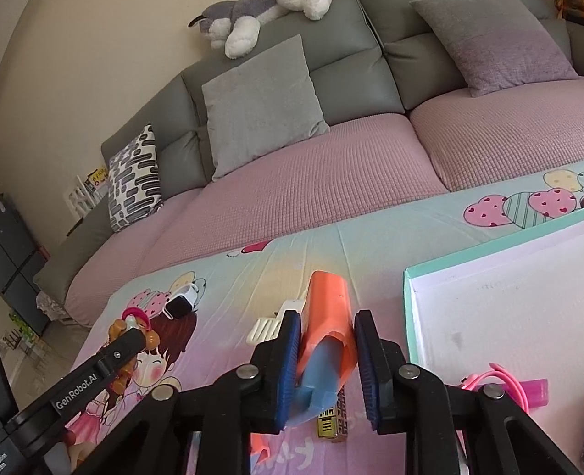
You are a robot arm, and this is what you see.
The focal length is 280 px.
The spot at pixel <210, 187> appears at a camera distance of 86.6 cm.
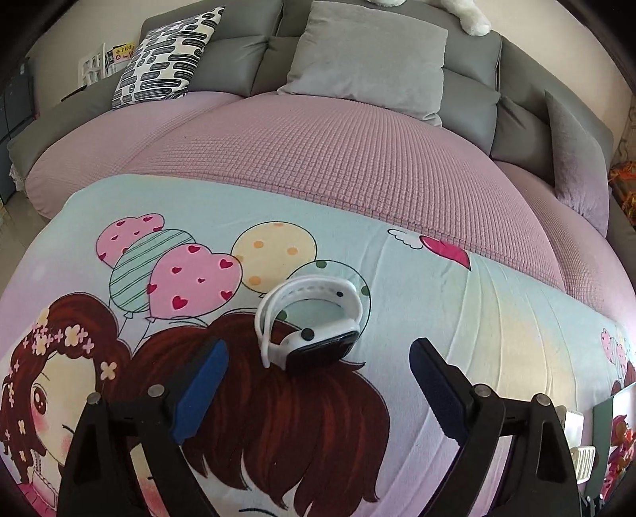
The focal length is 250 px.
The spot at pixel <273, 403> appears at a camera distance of 10.4 cm.
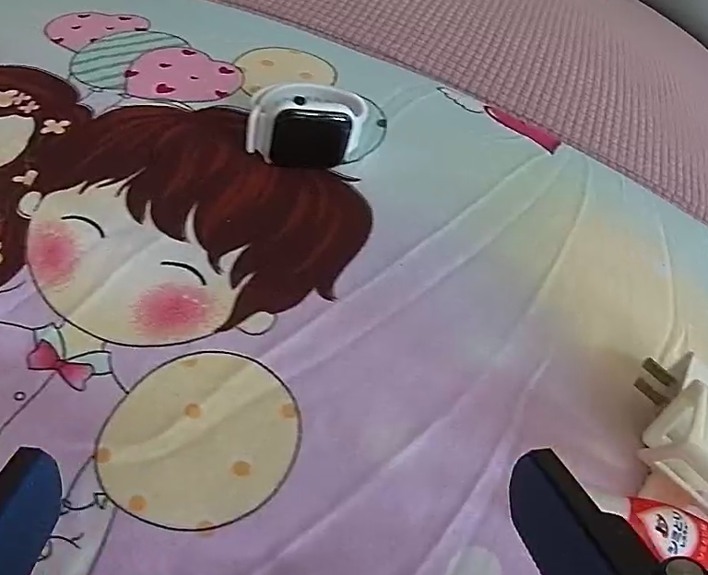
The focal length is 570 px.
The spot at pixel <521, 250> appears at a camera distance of 25.1 cm.
